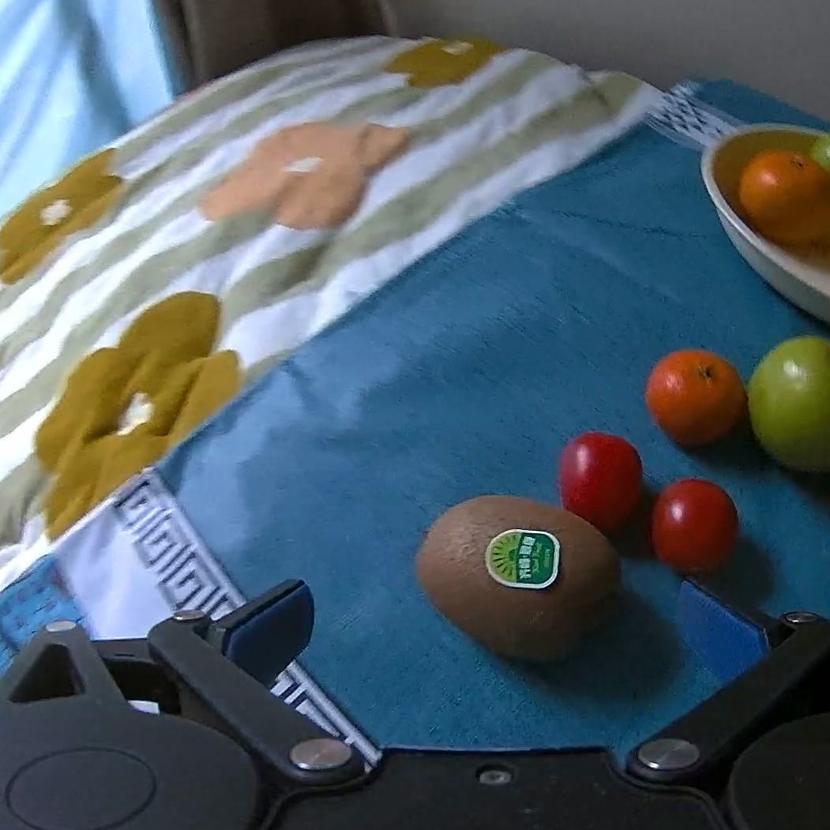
Q1. Scanning this photo from bottom to top, which of the kiwi seen at (529, 621) or the green apple seen at (814, 407) do you reach last?
A1. the green apple

Q2. If this photo were rotated 90 degrees clockwise, would the green apple seen at (814, 407) be above or below the kiwi seen at (529, 621)?
A2. below

Q3. To carry something from the kiwi seen at (529, 621) over to the green apple seen at (814, 407), which direction in the camera image does the arm travel, right or left?
A3. right

